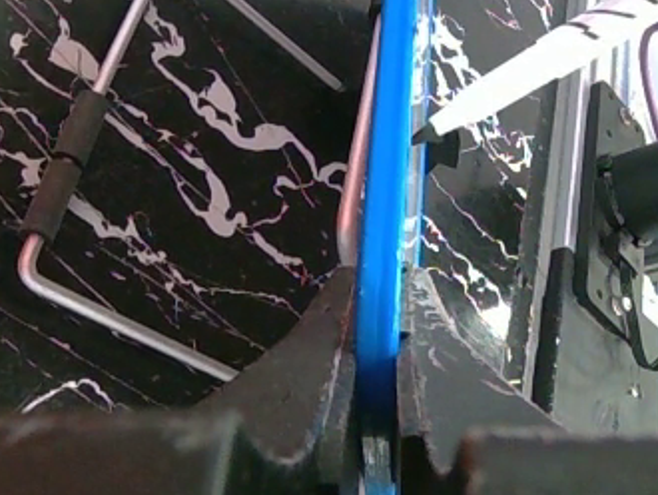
Question: Is the surface at (581,170) nearer the camera than the surface at (385,428) is? Answer yes or no.
Answer: No.

Question: Camera-to-surface at (635,348) range? Round it.
Answer: ~49cm.

Question: What's the depth of the surface at (210,186) in this frame? Round it.
Answer: ~30cm.

Question: Is the surface at (637,14) or is the surface at (337,134) the farther one from the camera?
Answer: The surface at (337,134).

Question: How far is the surface at (637,14) to the surface at (210,186)? Round it.
Answer: ~18cm.

